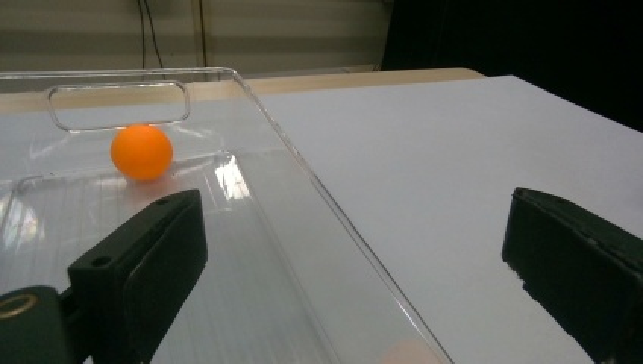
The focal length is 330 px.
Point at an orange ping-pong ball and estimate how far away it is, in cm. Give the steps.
Position in the image: (141, 144)
Opposite edges: (141, 125), (141, 179)
Size in pixels = 179 − 125 = 54 px
Physical size ≈ 4.0 cm
Depth = focal length × physical size ÷ size in pixels = 330 × 4.0 ÷ 54 = 24.4 cm
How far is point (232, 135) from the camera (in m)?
0.289
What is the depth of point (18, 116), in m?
0.213
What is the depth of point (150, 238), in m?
0.070
